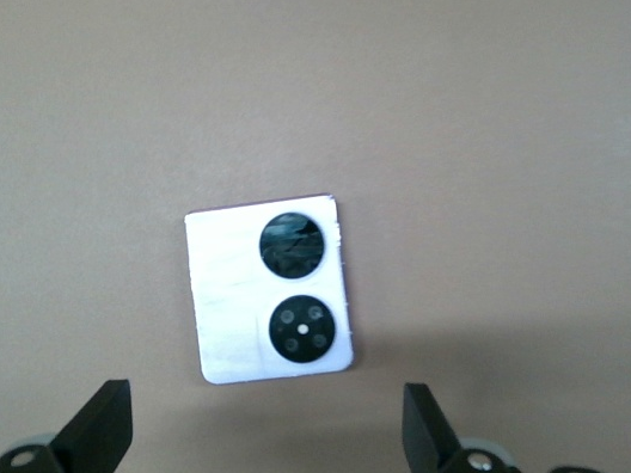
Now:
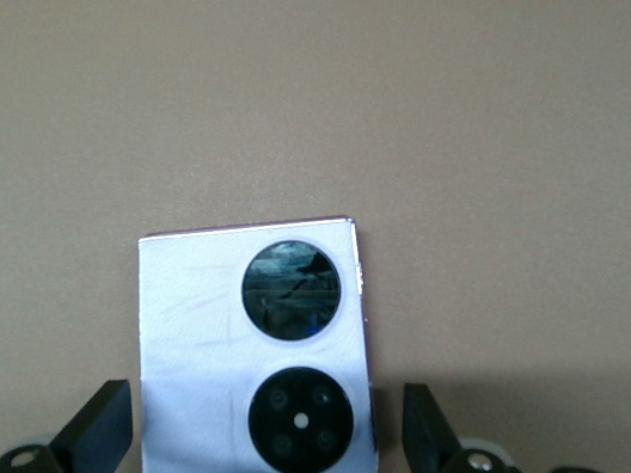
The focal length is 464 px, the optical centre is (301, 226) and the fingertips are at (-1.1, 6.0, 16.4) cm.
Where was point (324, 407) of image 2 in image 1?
[317, 320]
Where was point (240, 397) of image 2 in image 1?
[262, 316]
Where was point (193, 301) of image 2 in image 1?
[226, 256]
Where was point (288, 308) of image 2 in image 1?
[290, 258]
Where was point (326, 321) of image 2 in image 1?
[316, 265]
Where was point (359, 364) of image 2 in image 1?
[339, 292]
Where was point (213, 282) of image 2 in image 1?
[239, 243]
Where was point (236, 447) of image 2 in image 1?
[261, 347]
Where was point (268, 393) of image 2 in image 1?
[280, 313]
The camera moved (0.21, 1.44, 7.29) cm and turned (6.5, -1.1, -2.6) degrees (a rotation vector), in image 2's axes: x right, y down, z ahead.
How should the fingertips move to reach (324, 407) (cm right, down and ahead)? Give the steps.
Match in image 1: (317, 320)
Lens distortion: small
With the camera's turn undone = (317, 320) rotated by (-6.5, 1.1, 2.6) degrees = (321, 377)
Parallax in y = 377 - 407 = -30 px
Pixels from centre = 377 - 226 = 151 px
Depth = (focal length * move down - pixels from centre * move ahead) / parallax = (464 * 1.44 - 151 * 7.29) / (-30) = (668.16 - 1100.79) / (-30) = -432.63 / (-30) = 14.4 cm
Right of the camera = (x - centre x) * depth / focal length = (324 - 301) * 14.4 / 464 = 0.7 cm
Down from the camera = (y - centre y) * depth / focal length = (407 - 226) * 14.4 / 464 = 5.6 cm
Offset = (right, down, depth) - fingertips = (0.7, 5.6, 14.4) - (-1.1, 6.0, 16.4) = (1.8, -0.4, -2.0) cm
Between the fingers? yes
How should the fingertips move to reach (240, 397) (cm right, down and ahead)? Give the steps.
Match in image 1: (262, 316)
Lens distortion: small
With the camera's turn undone = (262, 316) rotated by (-6.5, 1.1, 2.6) degrees = (265, 370)
Parallax in y = 370 - 397 = -27 px
Pixels from centre = 370 - 226 = 144 px
Depth = (focal length * move down - pixels from centre * move ahead) / parallax = (464 * 1.44 - 144 * 7.29) / (-27) = (668.16 - 1049.76) / (-27) = -381.6 / (-27) = 14.1 cm
Right of the camera = (x - centre x) * depth / focal length = (240 - 301) * 14.1 / 464 = -1.9 cm
Down from the camera = (y - centre y) * depth / focal length = (397 - 226) * 14.1 / 464 = 5.2 cm
Offset = (right, down, depth) - fingertips = (-1.9, 5.2, 14.1) - (-1.1, 6.0, 16.4) = (-0.8, -0.8, -2.3) cm
Between the fingers? maybe
